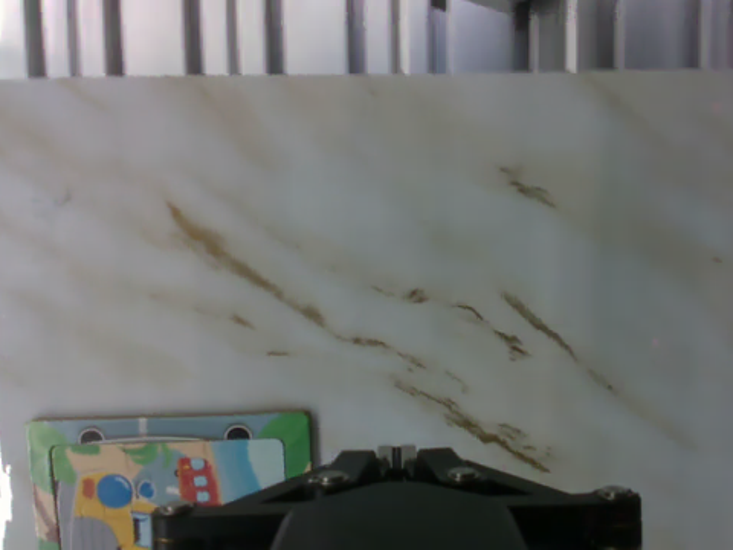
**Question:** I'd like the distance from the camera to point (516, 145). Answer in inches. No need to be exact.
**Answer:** Approx. 13 inches

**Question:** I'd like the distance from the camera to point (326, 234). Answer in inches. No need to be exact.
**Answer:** Approx. 14 inches

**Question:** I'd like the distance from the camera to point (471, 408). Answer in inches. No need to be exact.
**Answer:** Approx. 14 inches

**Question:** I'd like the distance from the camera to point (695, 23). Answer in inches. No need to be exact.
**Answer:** Approx. 12 inches

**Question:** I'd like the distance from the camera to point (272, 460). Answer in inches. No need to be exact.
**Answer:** Approx. 14 inches

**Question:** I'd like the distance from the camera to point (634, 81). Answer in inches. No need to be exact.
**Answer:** Approx. 13 inches

